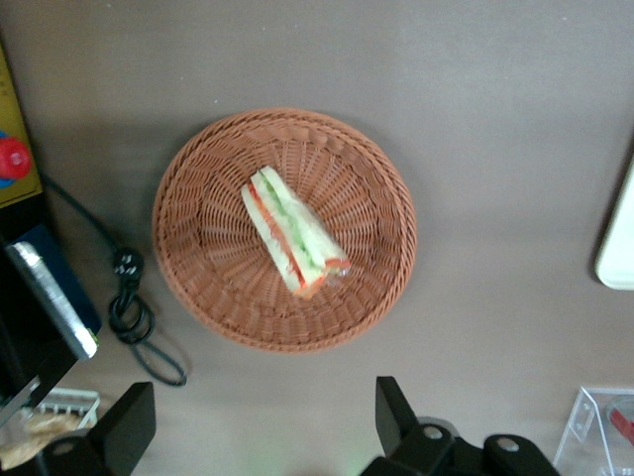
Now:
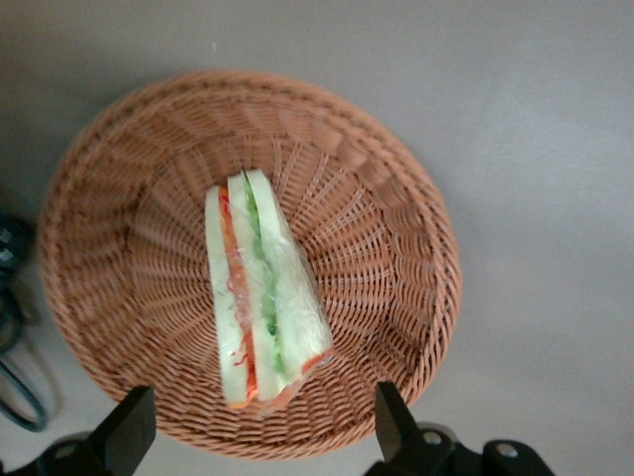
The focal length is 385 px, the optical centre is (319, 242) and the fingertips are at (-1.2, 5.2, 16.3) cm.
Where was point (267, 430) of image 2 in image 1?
[326, 329]
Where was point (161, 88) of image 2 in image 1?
[200, 139]
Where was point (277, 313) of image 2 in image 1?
[303, 239]
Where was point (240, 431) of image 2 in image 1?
[309, 334]
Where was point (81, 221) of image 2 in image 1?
[175, 232]
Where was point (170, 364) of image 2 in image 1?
[253, 308]
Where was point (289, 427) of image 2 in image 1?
[339, 322]
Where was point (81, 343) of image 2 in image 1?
[197, 307]
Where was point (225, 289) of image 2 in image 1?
[270, 237]
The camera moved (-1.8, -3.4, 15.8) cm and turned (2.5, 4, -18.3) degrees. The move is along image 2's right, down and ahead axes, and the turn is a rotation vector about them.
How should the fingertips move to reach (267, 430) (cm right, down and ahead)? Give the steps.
Match in image 1: (326, 329)
Lens distortion: small
Without the rotation = (326, 329) rotated by (-2.5, -4, 18.3) degrees = (269, 340)
Shift in y = 340 - 430 = -90 px
Pixels from centre = 340 - 242 = 98 px
Depth = (focal length * move down - pixels from centre * move ahead) / shift = (385 * (-3.4) - 98 * 15.8) / (-90) = (-1309 - 1548.4) / (-90) = -2857.4 / (-90) = 31.7 cm
Right of the camera = (x - centre x) * depth / focal length = (267 - 319) * 31.7 / 385 = -4.3 cm
Down from the camera = (y - centre y) * depth / focal length = (430 - 242) * 31.7 / 385 = 15.5 cm
From the fingertips = (right, down, depth) - fingertips = (-4.3, 15.5, 31.7) - (-1.2, 5.2, 16.3) = (-3.1, 10.3, 15.4) cm
Between the fingers? no
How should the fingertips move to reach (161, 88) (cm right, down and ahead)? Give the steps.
Match in image 1: (200, 139)
Lens distortion: small
Without the rotation = (200, 139) rotated by (-2.5, -4, 18.3) degrees = (209, 118)
Shift in x = 209 - 161 = 48 px
Pixels from centre = 209 - 319 = -110 px
Depth = (focal length * move right - pixels from centre * move ahead) / shift = (385 * (-1.8) - (-110) * 15.8) / 48 = (-693 - (-1738)) / 48 = 1045 / 48 = 21.8 cm
Right of the camera = (x - centre x) * depth / focal length = (161 - 319) * 21.8 / 385 = -8.9 cm
Down from the camera = (y - centre y) * depth / focal length = (88 - 242) * 21.8 / 385 = -8.7 cm
From the fingertips = (right, down, depth) - fingertips = (-8.9, -8.7, 21.8) - (-1.2, 5.2, 16.3) = (-7.7, -13.9, 5.5) cm
Between the fingers? no
